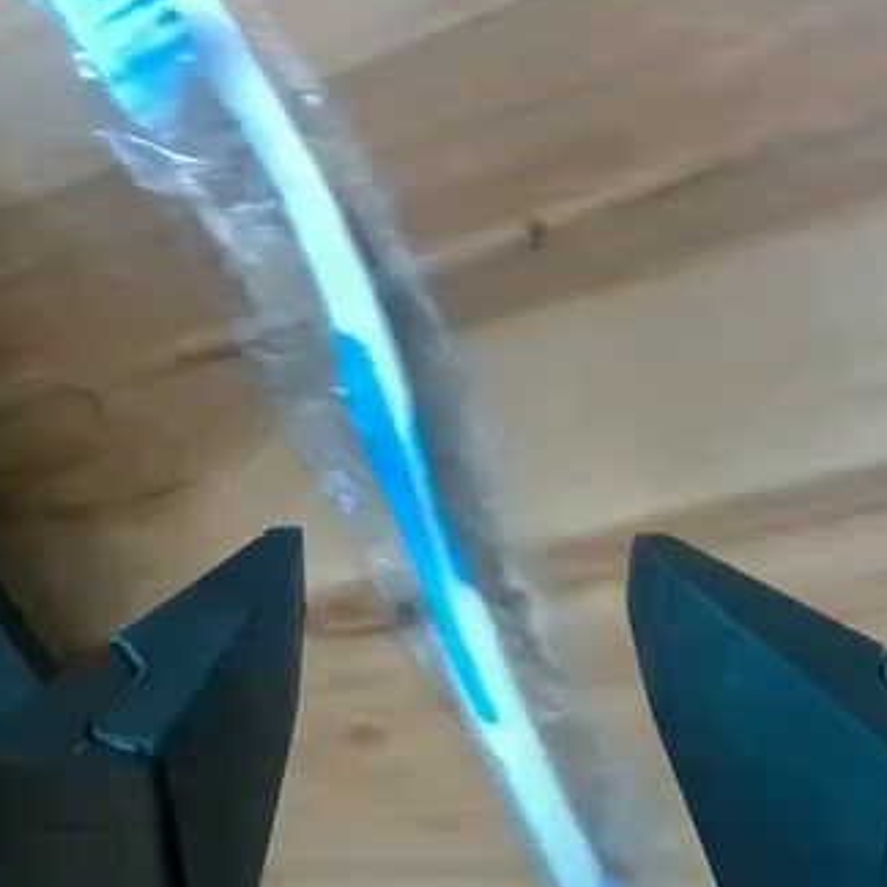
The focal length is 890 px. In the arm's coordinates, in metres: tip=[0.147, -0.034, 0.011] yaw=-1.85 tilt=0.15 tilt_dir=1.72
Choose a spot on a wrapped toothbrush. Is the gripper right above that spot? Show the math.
Wrapped toothbrush: pixel (373, 444)
Going straight down, the gripper lands at: (467, 514)
Offset right in the image ≈ -0.013 m
Offset up in the image ≈ 0.010 m
Image right, in the arm's axes = (cos(yaw), sin(yaw)) = (cos(-1.85), sin(-1.85)) = (-0.276, -0.961)
Image up, in the arm's axes = (-sin(yaw), cos(yaw)) = (0.961, -0.276)
Move = offset right * image right + offset up * image up = -0.013 * (-0.276, -0.961) + 0.010 * (0.961, -0.276) = (0.013, 0.010) m
Goal = tip + move = (0.147, -0.034) + (0.013, 0.010) = (0.160, -0.024) m
Length of the move = sqrt(0.013^2 + 0.010^2) = 0.016 m
Lined up (within 0.02 m)? 0.016 < 0.02, so yes
